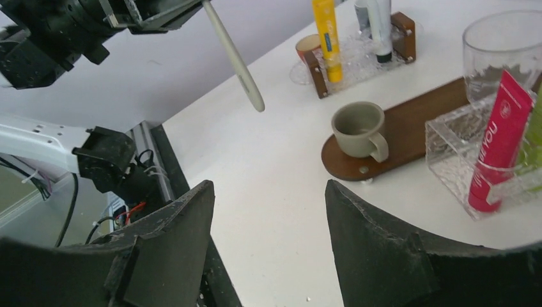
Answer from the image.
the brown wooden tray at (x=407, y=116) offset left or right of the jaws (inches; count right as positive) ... 7.6
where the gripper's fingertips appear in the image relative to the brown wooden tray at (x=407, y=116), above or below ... below
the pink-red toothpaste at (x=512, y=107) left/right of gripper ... right
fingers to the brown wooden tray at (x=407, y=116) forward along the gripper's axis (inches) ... 8.1
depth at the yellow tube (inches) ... 20.7
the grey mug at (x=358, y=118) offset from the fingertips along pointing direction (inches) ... 7.7
